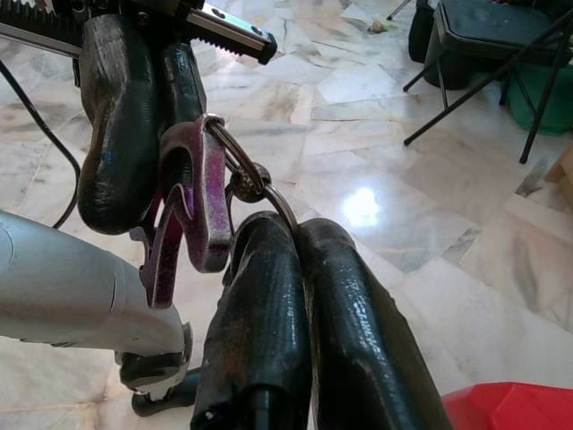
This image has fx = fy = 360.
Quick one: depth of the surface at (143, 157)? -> 3.8 in.
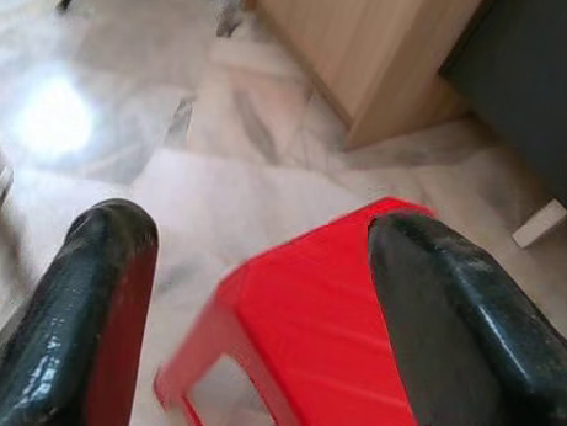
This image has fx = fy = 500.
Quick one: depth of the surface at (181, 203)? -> 40.4 in.
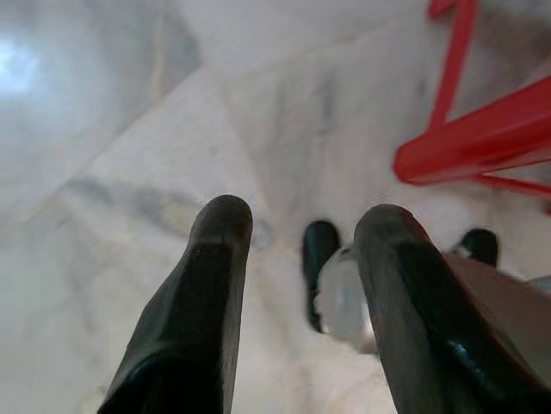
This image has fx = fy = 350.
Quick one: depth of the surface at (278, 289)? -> 24.9 in.
